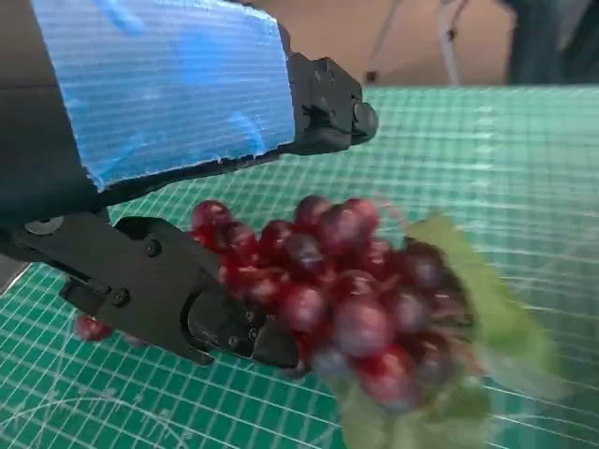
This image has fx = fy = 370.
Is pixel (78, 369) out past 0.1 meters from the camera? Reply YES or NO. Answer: YES
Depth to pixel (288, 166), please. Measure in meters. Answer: 0.253 meters
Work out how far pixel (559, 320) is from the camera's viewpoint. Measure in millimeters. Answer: 153 millimeters
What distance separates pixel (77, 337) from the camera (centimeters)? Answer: 19.3 centimeters
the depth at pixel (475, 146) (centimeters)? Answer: 23.0 centimeters
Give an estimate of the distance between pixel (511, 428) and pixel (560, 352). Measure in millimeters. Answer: 38 millimeters
